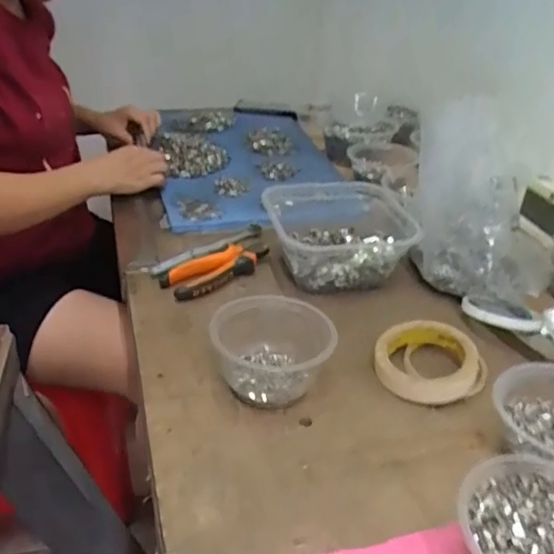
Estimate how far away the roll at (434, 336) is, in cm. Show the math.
Edges: (373, 362), (485, 363)
Physical size ≈ 11.3 cm
Size in pixels = √((485 − 373)² + (363 − 362)²) = 112 px
Focal length ≈ 590 px
Distance = focal length × physical size ÷ size in pixels = 590 × 11.3 ÷ 112 = 59.5 cm
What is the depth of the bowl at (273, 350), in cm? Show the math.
Edges: (210, 341), (338, 341)
Physical size ≈ 12.2 cm
Size in pixels = 338 − 210 = 128 px
Distance = focal length × physical size ÷ size in pixels = 590 × 12.2 ÷ 128 = 56.2 cm
